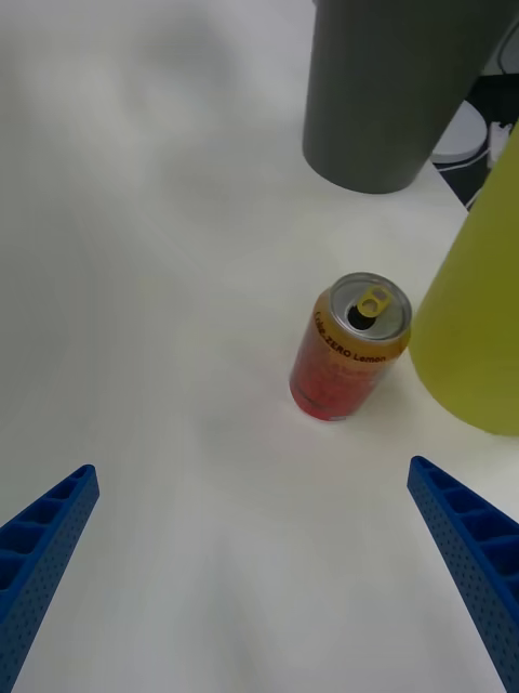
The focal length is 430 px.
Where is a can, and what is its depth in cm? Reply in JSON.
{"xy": [356, 330], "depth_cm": 26.1}
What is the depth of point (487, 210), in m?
0.275
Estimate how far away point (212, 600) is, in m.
0.278
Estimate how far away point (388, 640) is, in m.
0.276
